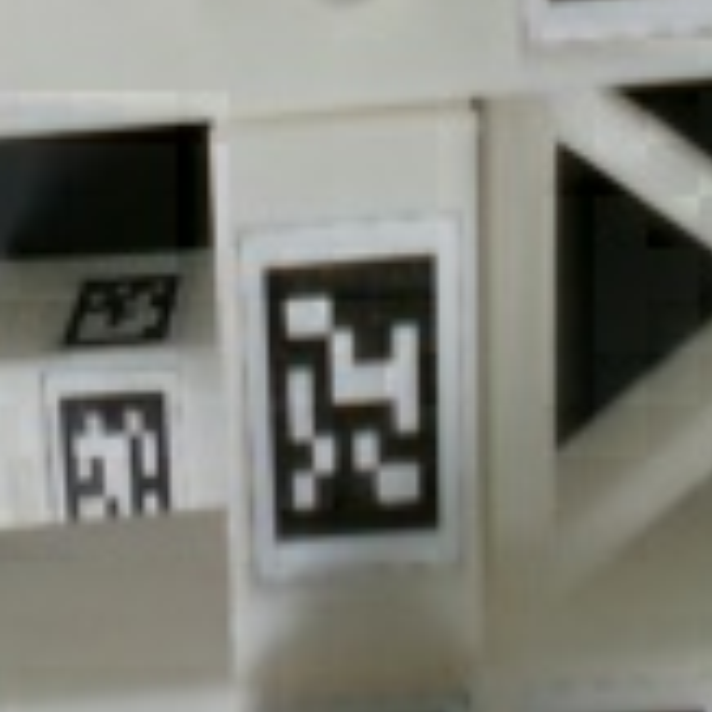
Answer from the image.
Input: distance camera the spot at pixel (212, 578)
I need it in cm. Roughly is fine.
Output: about 14 cm
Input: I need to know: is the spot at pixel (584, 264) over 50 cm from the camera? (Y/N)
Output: N
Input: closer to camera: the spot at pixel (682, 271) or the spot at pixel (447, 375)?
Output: the spot at pixel (447, 375)
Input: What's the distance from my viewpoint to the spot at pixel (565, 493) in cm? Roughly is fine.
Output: about 13 cm
